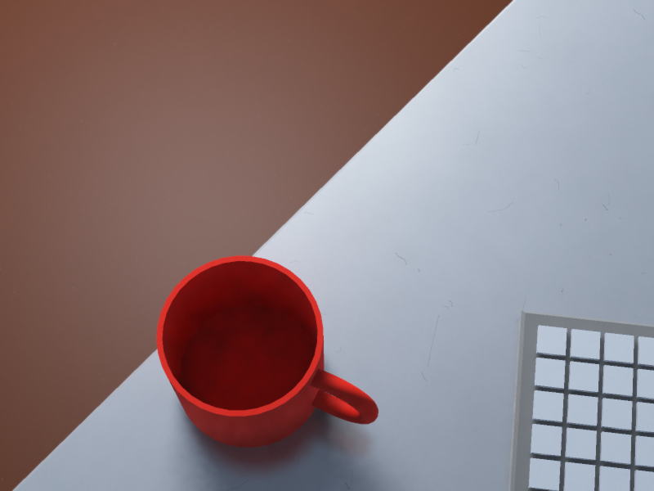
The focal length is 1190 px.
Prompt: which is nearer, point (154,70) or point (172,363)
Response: Point (172,363) is nearer.

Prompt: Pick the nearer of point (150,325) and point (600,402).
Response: The nearer one is point (600,402).

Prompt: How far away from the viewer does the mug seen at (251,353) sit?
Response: It's roughly 68.8 cm from the lens.

